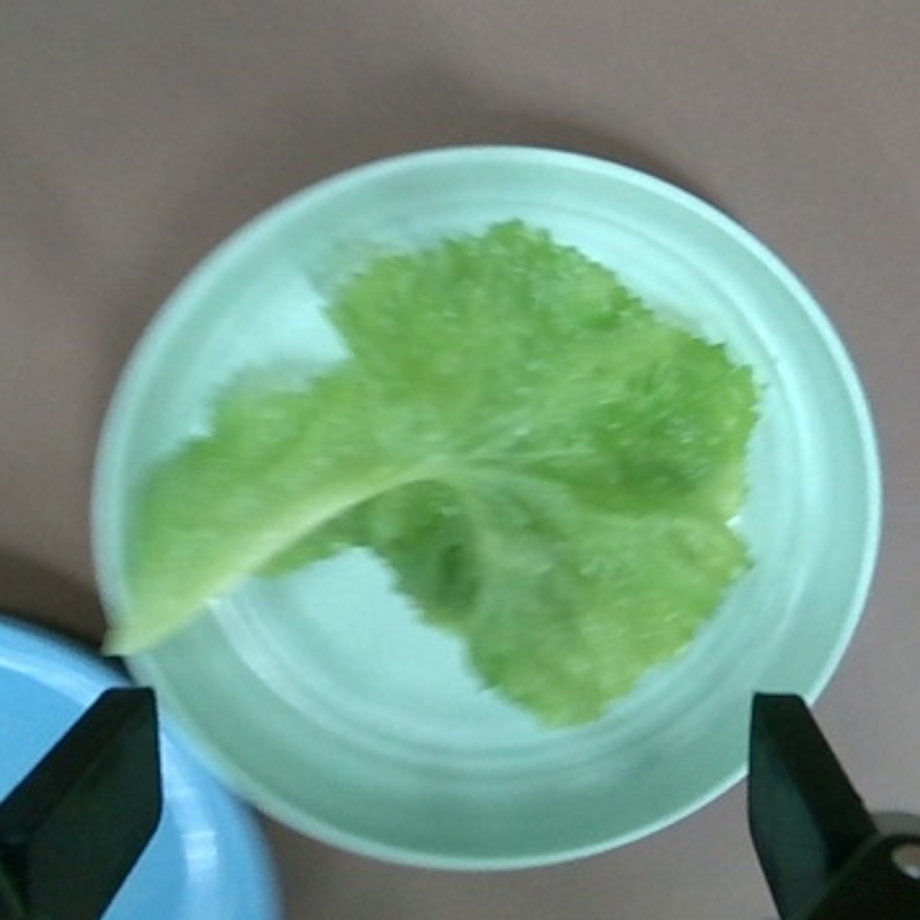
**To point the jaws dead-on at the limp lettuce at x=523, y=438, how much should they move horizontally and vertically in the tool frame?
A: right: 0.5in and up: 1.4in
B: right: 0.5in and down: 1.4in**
A: right: 0.5in and up: 1.4in

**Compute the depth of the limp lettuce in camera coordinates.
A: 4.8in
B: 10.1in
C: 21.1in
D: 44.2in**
B: 10.1in

